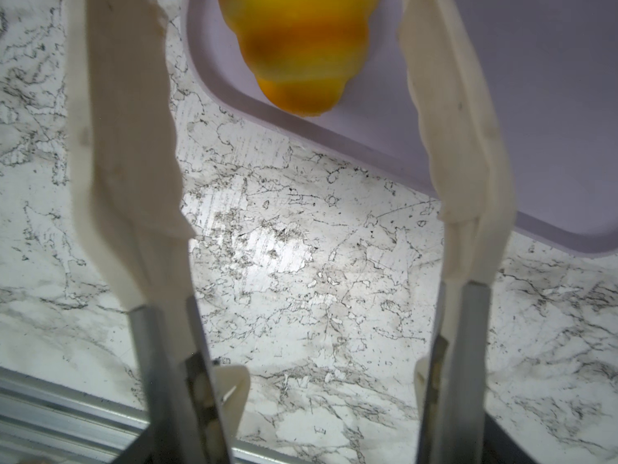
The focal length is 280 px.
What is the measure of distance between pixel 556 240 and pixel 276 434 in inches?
9.43

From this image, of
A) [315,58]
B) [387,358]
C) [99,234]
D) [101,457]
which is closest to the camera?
[99,234]

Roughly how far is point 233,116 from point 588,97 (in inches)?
7.49

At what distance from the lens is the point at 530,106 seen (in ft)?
0.45

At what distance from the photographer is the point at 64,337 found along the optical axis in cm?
22.1

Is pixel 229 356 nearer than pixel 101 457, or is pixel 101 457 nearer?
pixel 229 356

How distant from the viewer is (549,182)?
148mm

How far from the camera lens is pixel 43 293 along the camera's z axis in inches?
8.24

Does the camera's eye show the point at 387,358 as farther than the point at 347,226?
Yes

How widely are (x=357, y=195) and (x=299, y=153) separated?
41 millimetres

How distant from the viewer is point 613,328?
17.6 centimetres

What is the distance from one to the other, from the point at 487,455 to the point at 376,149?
0.419 ft

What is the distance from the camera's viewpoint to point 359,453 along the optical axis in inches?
9.17

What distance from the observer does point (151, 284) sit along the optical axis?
6.8 centimetres

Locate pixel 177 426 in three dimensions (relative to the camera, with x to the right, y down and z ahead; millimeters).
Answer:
(-29, 40, 65)

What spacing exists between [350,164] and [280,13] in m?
0.08

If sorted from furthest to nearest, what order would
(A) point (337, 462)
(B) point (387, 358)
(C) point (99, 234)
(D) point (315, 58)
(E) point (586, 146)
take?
(A) point (337, 462) > (B) point (387, 358) > (E) point (586, 146) > (D) point (315, 58) > (C) point (99, 234)

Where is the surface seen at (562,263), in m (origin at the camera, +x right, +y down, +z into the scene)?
(0.161, 0.018, 0.165)

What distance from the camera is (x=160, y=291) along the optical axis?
6.9 centimetres

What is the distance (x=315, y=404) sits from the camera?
22.0 cm

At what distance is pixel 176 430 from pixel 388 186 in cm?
14.0

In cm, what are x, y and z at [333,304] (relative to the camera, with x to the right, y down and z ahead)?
(1.7, 4.6, 19.0)

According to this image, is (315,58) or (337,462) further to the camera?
(337,462)
